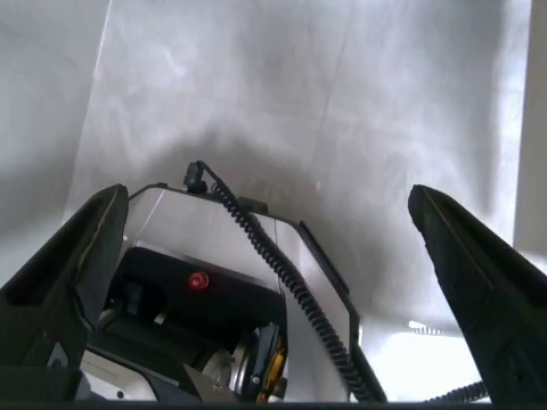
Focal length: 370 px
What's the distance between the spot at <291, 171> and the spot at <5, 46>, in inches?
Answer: 22.7 inches.
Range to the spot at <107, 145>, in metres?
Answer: 0.853 metres.
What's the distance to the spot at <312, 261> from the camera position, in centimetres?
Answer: 51.1 centimetres.
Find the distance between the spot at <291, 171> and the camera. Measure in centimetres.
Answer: 75.3 centimetres.
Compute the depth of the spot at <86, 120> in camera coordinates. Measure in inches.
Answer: 34.0 inches.
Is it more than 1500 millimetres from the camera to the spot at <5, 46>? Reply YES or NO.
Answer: NO.
